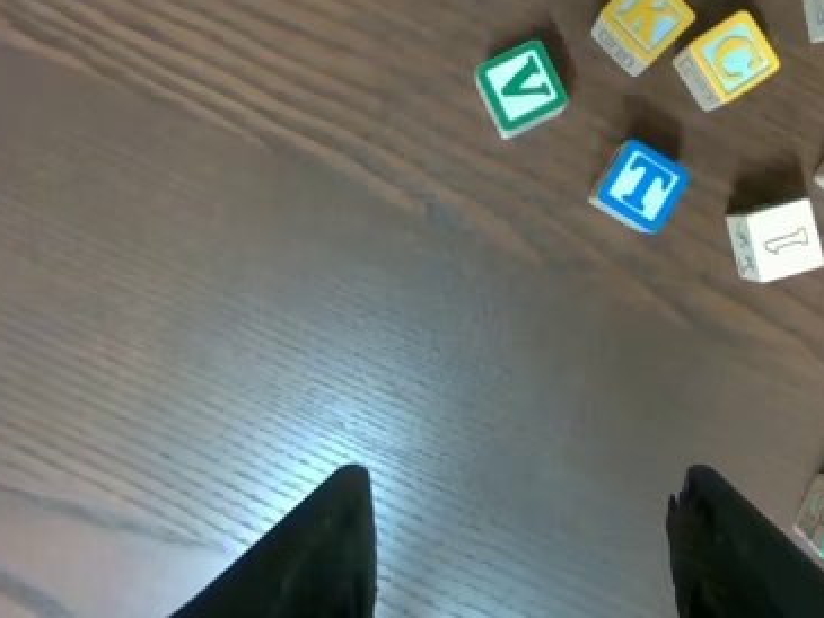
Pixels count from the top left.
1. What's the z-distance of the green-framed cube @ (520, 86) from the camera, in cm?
Around 30.5 centimetres.
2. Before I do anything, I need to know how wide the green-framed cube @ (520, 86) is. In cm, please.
My estimate is 3.3 centimetres.
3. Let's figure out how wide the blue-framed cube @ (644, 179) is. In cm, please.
About 3.2 centimetres across.
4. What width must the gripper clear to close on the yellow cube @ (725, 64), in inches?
Around 1.4 inches, I'd say.
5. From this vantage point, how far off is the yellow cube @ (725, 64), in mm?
About 307 millimetres from the camera.
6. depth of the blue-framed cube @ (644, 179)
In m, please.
Somewhere near 0.308 metres.
